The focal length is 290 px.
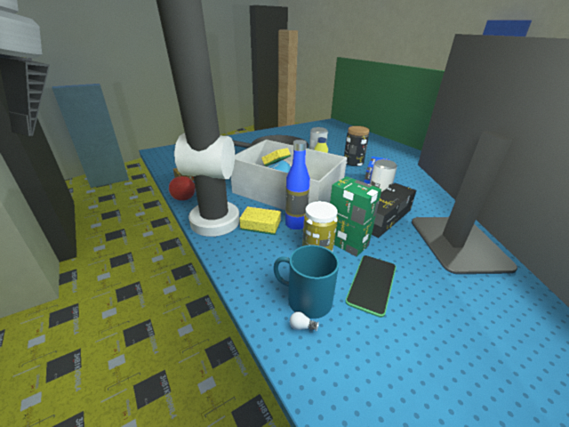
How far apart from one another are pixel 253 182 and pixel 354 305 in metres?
0.47

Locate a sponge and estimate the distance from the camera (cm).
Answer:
[276, 157], 84.5 cm

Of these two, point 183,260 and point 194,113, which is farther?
point 183,260

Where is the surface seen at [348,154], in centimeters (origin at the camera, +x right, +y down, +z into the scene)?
(24.9, -22.8, 111.6)

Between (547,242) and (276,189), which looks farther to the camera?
(276,189)

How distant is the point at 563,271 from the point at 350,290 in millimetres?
344

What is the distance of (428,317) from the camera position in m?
0.55

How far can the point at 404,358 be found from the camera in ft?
1.57

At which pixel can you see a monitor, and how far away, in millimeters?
(504,160), 584 millimeters

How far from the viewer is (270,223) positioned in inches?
28.96

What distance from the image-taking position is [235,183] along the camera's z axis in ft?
3.00

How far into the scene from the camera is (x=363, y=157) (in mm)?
1120

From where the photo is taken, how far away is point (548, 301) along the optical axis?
586 mm

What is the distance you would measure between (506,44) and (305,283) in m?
0.62

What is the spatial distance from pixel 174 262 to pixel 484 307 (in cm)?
180.1

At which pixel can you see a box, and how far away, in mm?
[354, 213], 640 mm

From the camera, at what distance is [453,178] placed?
0.75 metres

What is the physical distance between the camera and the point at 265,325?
0.53m

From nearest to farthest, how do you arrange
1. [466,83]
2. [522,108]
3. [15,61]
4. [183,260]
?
[15,61] → [522,108] → [466,83] → [183,260]

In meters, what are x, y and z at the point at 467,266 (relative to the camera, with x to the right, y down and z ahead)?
(0.412, 0.119, 0.653)
